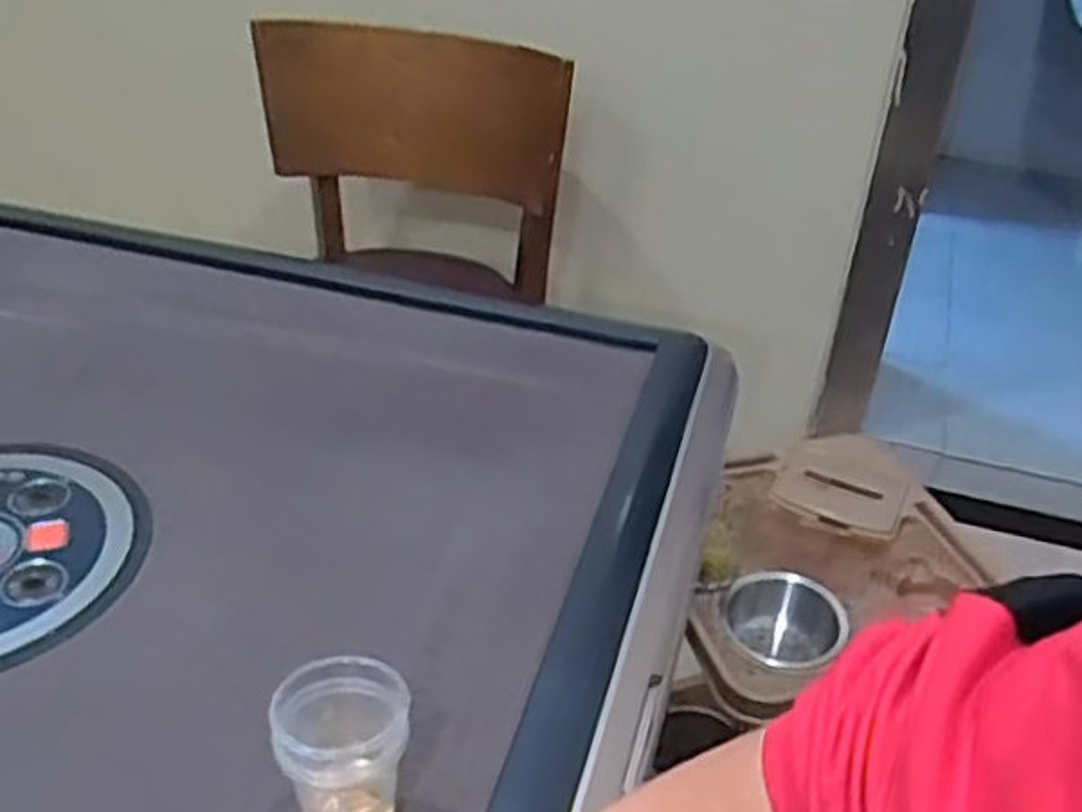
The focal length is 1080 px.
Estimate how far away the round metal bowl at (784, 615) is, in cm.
117.8
